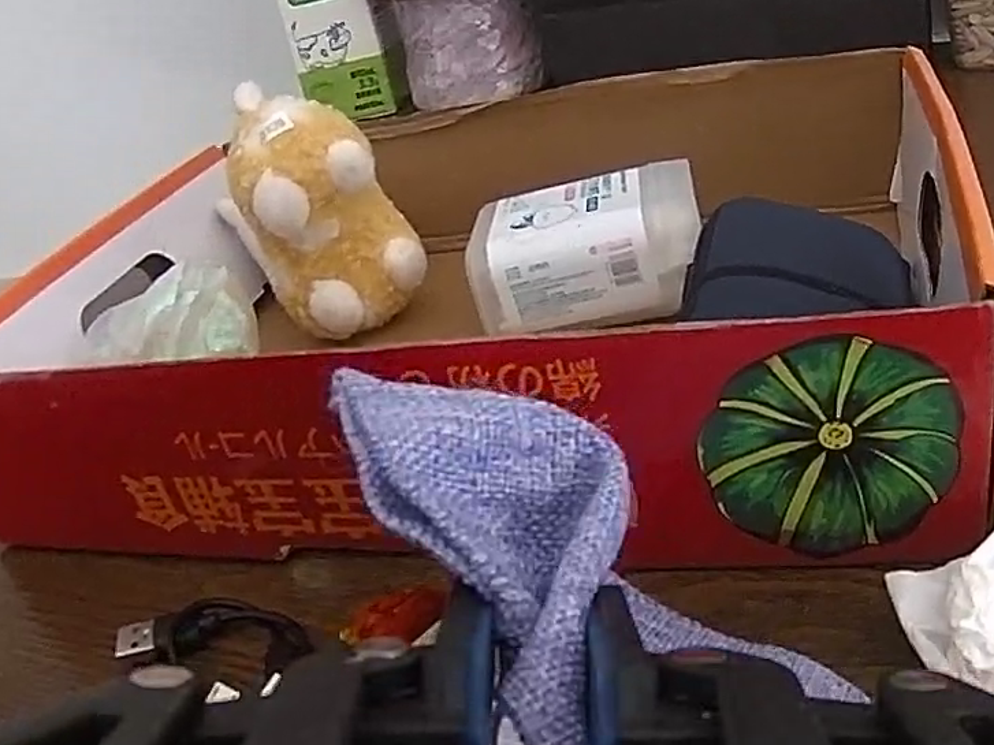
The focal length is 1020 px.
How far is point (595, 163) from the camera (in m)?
0.440
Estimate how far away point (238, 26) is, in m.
0.892
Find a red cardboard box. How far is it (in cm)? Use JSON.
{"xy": [189, 455], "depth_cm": 27.0}
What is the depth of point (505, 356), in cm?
22.5
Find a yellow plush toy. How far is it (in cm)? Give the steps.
Pixel: (341, 259)
Edges: (237, 89), (388, 320)
Size in the image = √((388 - 237)² + (320 - 89)²) = 276 px
True size ≈ 10.9 cm
Distance = focal length · true size / size in the image = 1020 · 10.9 / 276 = 40.3 cm
